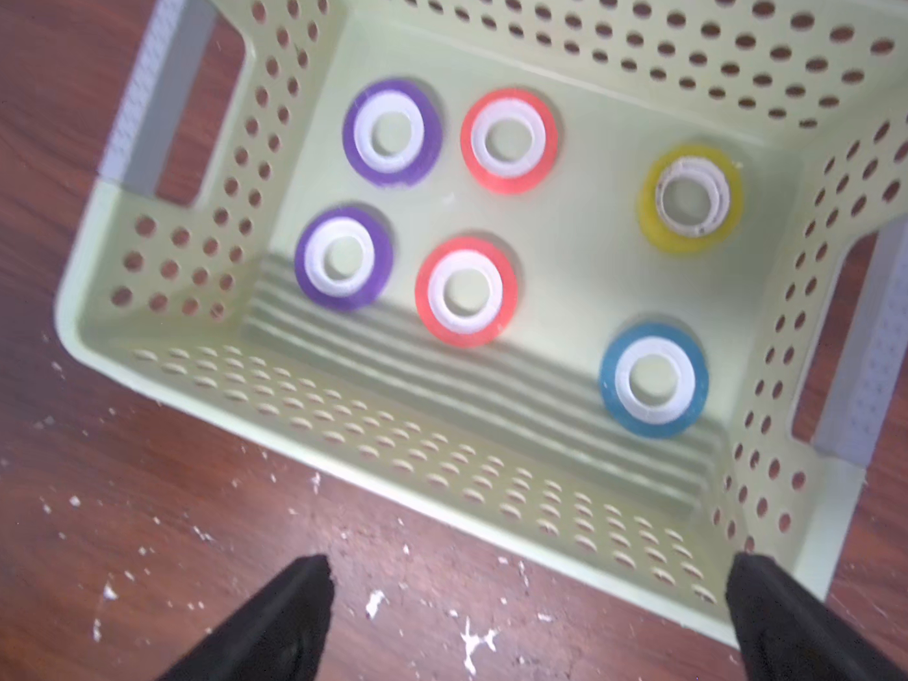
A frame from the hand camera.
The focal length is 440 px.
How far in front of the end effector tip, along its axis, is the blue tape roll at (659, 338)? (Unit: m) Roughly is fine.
0.14
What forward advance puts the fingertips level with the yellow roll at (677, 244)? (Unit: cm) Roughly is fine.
16
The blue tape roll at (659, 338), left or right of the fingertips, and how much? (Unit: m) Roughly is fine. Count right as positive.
+0.07
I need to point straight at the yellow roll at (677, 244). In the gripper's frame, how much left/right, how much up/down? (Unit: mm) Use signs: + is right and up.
(+81, +25)
